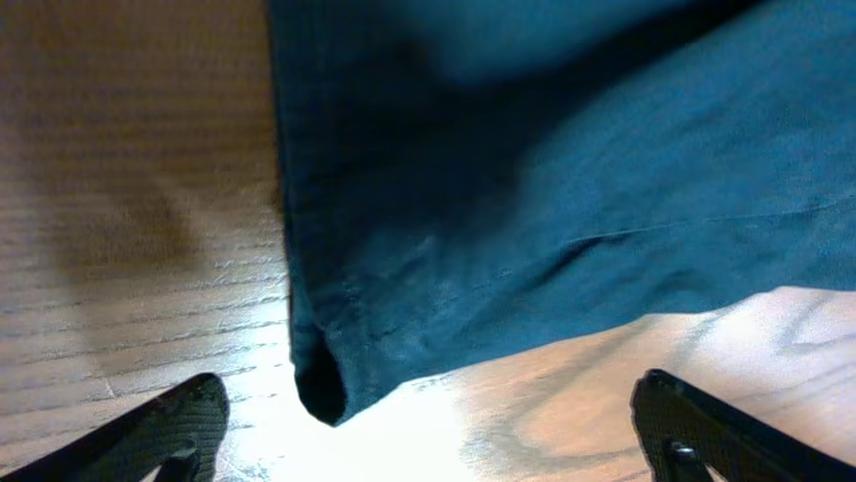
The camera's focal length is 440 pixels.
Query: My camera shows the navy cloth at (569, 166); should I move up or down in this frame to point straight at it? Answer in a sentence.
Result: For pointing at the navy cloth at (569, 166), the required shift in the wrist image is up.
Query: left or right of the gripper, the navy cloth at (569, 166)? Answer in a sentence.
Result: The navy cloth at (569, 166) lies to the gripper's right.
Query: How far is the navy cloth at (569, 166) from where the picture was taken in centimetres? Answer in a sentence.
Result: The estimated depth of the navy cloth at (569, 166) from the camera is 15.3 centimetres.
